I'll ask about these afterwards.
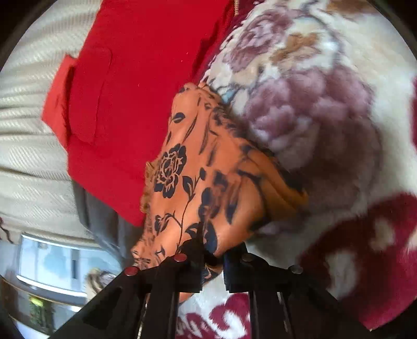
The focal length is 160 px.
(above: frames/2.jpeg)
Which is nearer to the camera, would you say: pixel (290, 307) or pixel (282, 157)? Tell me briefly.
pixel (290, 307)
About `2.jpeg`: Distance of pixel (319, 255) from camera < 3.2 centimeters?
No.
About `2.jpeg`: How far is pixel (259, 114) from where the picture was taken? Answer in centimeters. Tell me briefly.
15.6 centimeters.
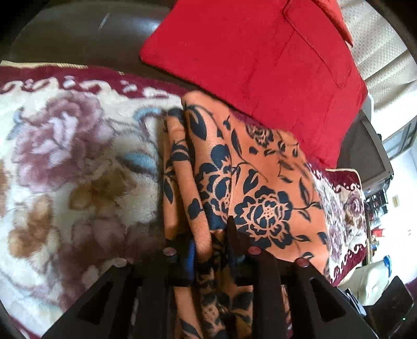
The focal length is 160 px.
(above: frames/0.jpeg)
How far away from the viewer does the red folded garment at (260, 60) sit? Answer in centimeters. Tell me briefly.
Approximately 28.3 centimeters.
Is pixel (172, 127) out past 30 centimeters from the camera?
No.
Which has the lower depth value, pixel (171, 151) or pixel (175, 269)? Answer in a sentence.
Pixel (175, 269) is closer to the camera.
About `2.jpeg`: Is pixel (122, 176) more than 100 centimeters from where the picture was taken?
No.
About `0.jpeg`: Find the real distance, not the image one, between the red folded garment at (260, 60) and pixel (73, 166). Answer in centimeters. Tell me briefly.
Around 40.2 centimeters, point to point.
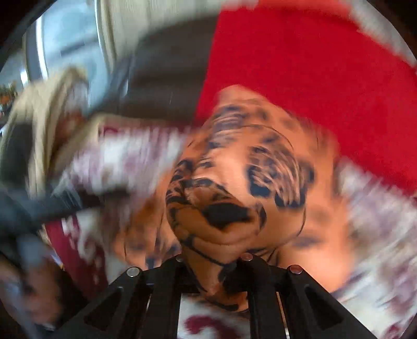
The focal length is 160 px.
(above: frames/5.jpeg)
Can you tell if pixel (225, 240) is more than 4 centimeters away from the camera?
Yes.
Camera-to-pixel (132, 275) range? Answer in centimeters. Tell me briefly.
Roughly 6.7 centimeters.
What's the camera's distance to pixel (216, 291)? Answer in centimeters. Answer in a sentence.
The camera is 7.7 centimeters from pixel (216, 291).
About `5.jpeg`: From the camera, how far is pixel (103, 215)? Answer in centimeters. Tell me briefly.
Roughly 21.8 centimeters from the viewpoint.
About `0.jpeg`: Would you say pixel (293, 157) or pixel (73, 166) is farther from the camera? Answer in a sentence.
It's pixel (293, 157).
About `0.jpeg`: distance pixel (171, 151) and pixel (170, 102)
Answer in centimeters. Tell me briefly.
~11.9 centimeters
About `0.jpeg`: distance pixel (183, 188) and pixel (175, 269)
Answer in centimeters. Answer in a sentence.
I'd say 5.5 centimeters.
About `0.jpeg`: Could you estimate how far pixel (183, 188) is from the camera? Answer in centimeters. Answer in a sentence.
The depth is 10.8 centimeters.
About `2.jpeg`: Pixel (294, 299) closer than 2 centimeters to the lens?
No.
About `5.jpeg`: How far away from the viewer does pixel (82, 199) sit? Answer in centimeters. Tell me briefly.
Looks like 13.9 centimeters.
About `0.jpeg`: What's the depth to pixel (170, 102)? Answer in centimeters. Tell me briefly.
Roughly 20.3 centimeters from the viewpoint.
